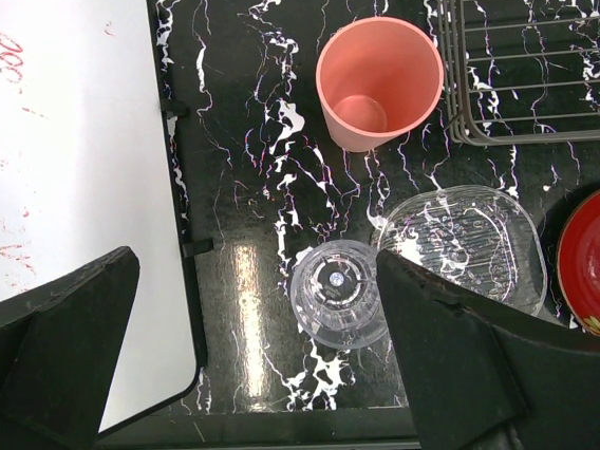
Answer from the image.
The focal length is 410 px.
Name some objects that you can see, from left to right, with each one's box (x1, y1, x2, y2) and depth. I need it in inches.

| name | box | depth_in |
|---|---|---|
| clear plastic container | [290, 240, 387, 350] | 15.7 |
| pink cup | [316, 17, 444, 152] | 14.5 |
| clear plastic container | [373, 186, 547, 316] | 15.4 |

